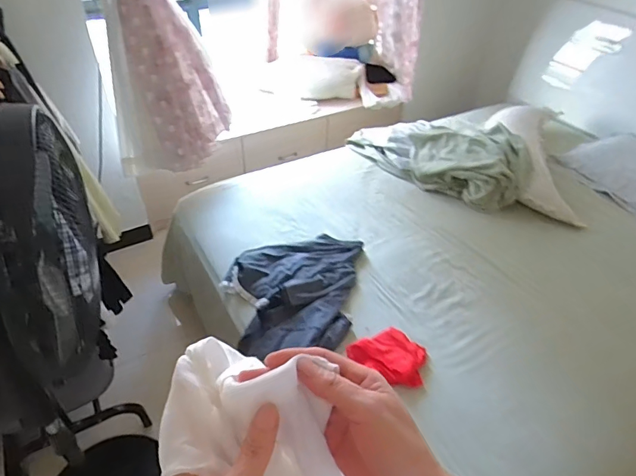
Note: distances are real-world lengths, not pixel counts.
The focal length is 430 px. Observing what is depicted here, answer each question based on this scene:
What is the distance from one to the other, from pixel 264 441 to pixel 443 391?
0.941 meters

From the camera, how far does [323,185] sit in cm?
170.6

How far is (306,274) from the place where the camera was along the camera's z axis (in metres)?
1.282

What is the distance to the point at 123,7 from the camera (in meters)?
1.387

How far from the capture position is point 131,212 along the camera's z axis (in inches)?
79.48

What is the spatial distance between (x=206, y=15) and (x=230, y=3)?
147 mm

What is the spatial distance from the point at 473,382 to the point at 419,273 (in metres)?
0.388

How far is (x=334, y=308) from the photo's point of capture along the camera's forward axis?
119.1 centimetres

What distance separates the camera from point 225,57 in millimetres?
2484

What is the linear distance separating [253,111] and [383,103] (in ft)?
2.318

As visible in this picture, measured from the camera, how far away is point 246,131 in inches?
83.98

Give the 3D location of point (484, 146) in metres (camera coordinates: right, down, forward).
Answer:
(0.613, -0.337, 1.588)

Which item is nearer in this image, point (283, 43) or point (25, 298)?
point (25, 298)

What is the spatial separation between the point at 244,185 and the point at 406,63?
118.2cm

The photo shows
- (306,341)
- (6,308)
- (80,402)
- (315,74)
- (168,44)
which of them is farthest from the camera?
(315,74)

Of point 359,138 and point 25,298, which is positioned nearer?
point 25,298

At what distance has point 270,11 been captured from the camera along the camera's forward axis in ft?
7.617

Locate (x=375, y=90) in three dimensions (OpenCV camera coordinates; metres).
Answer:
(0.316, -0.813, 2.369)

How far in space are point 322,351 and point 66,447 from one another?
1.001 meters

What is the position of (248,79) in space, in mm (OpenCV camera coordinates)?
(-410, -931, 2530)

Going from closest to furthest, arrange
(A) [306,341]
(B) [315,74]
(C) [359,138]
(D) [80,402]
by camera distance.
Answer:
(A) [306,341] < (D) [80,402] < (C) [359,138] < (B) [315,74]

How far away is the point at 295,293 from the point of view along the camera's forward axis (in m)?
1.210

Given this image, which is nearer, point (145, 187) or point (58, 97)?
point (58, 97)
